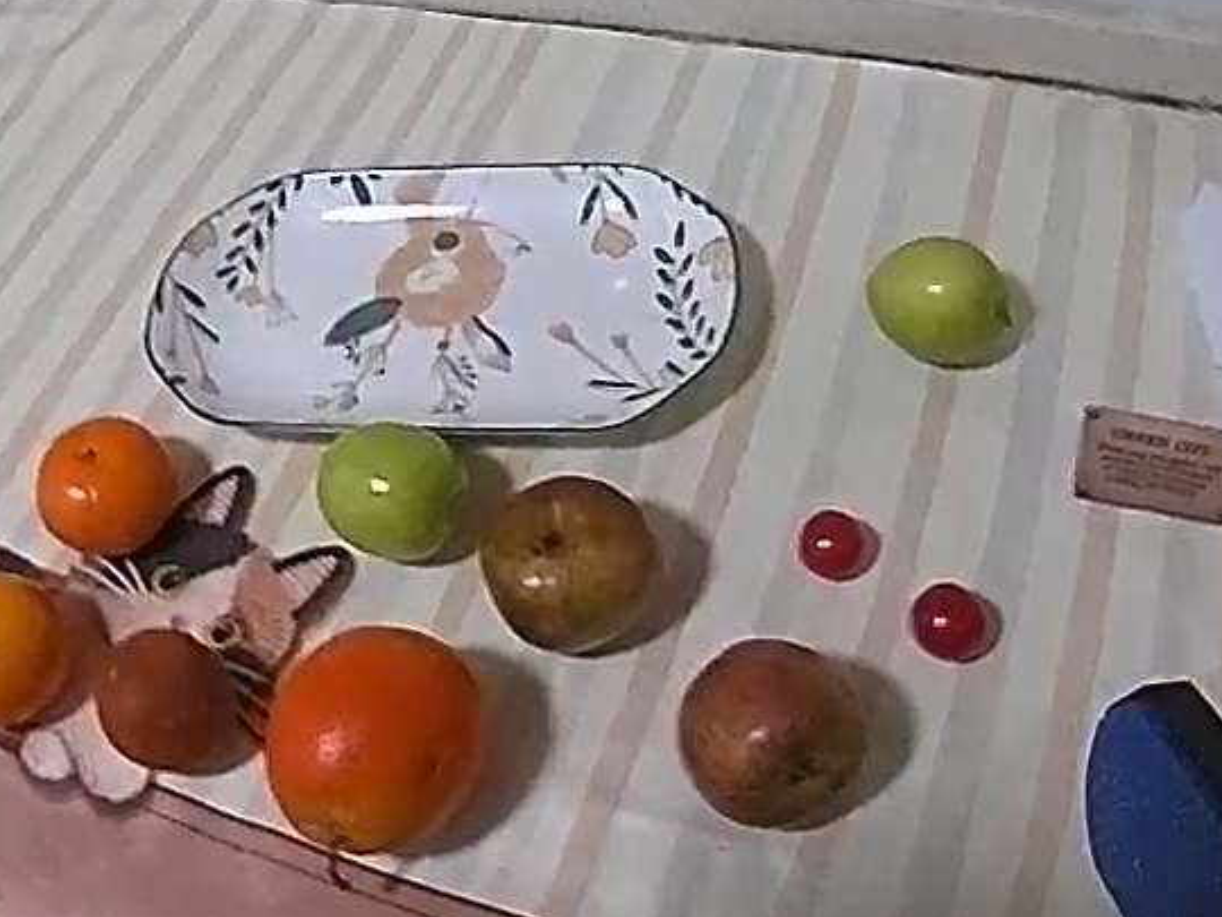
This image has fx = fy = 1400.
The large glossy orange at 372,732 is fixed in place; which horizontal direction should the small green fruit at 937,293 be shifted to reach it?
Left.
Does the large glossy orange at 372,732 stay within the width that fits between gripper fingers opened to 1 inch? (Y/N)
N.
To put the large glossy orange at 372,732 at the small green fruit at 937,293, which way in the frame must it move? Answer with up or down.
Up.
